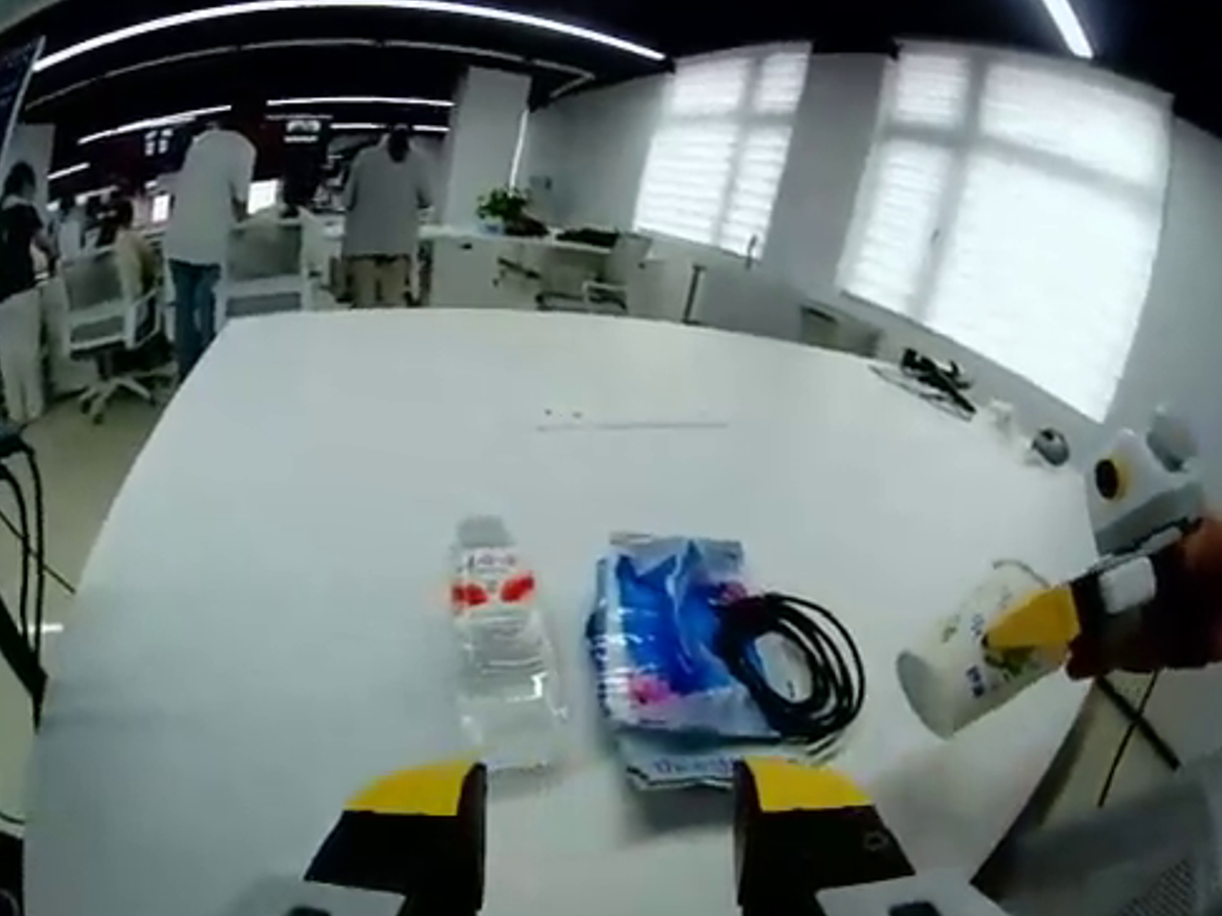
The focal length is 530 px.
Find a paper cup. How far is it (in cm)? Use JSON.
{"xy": [952, 678], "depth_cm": 20.3}
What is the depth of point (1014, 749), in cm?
29.9
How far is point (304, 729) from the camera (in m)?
0.233
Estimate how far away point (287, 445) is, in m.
0.456
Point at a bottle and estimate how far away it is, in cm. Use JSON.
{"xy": [510, 691], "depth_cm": 25.3}
